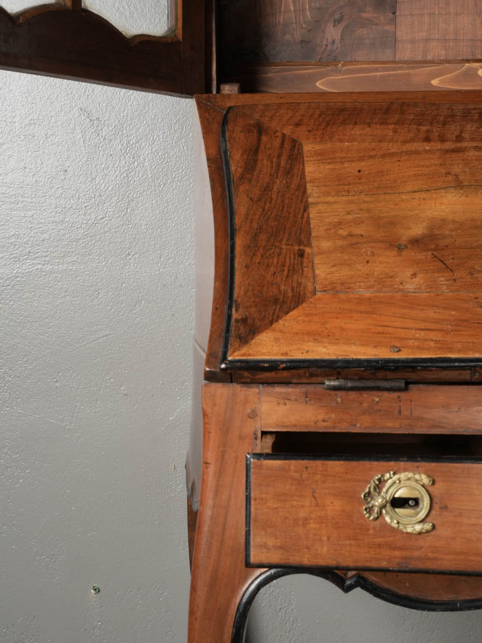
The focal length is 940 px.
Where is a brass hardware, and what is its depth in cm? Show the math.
Position in the image: (364, 384)
Endpoints: (324, 384), (404, 385)
Span in the image = √((404 − 324)² + (385 − 384)²) = 80 px
Physical span ≈ 9.0 cm
Distance from the camera = focal length × physical span / span in the image = 940 × 9.0 / 80 = 105.8 cm
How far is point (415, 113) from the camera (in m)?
1.275
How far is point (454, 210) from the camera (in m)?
1.172
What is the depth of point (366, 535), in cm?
103.6
